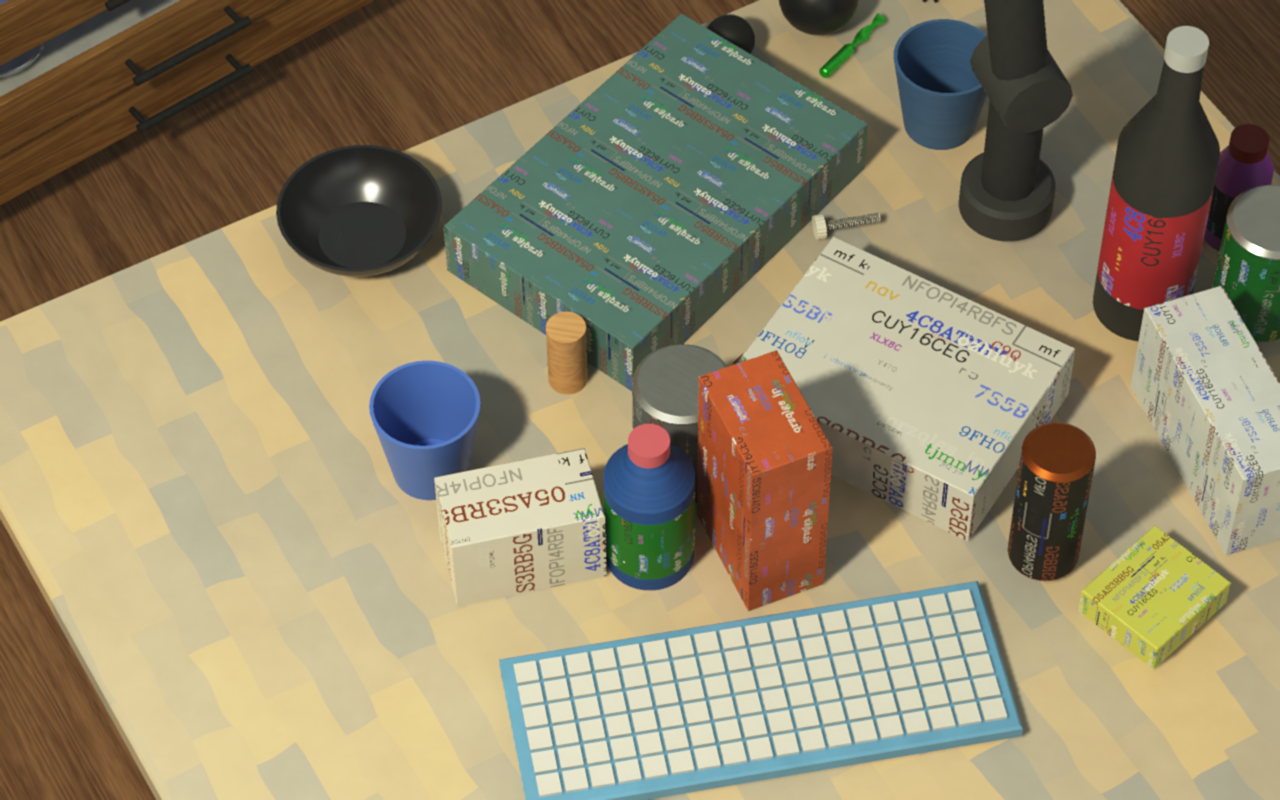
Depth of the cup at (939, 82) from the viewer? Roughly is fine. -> 276 cm
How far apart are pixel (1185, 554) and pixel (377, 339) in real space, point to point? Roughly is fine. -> 65 cm
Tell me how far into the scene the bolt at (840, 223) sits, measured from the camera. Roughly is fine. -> 268 cm
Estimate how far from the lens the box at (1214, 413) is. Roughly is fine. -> 245 cm
